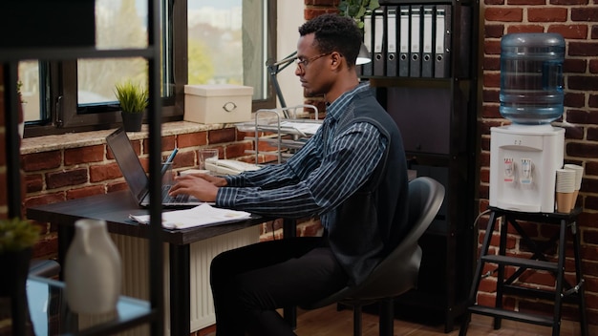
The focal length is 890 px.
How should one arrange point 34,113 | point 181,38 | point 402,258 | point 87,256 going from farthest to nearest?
point 181,38 → point 34,113 → point 402,258 → point 87,256

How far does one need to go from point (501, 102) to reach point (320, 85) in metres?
1.37

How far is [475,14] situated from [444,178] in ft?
2.52

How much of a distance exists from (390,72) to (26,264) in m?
2.79

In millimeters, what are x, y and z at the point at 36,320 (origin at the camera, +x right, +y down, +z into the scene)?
(-798, 464, 2711)

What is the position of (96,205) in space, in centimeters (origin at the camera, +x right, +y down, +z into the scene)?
(-68, 13, 298)

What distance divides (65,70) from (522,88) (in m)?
1.98

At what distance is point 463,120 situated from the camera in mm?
4086

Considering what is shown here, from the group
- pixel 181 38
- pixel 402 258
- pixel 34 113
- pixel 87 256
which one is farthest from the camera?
pixel 181 38

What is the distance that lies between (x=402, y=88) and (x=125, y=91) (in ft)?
4.65

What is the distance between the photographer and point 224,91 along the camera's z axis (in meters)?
3.90

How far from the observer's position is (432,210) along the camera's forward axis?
9.12 feet

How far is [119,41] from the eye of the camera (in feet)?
11.6

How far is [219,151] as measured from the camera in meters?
3.94

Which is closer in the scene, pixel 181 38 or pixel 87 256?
pixel 87 256

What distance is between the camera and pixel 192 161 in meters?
3.81

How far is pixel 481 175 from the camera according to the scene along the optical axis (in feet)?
14.0

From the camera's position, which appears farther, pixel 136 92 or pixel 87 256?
pixel 136 92

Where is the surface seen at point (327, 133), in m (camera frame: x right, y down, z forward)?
(0.09, -0.12, 2.98)

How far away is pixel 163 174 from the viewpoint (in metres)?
3.17

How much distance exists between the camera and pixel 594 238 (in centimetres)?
404

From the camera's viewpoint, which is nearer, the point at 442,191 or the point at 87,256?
the point at 87,256

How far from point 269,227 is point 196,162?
603 millimetres
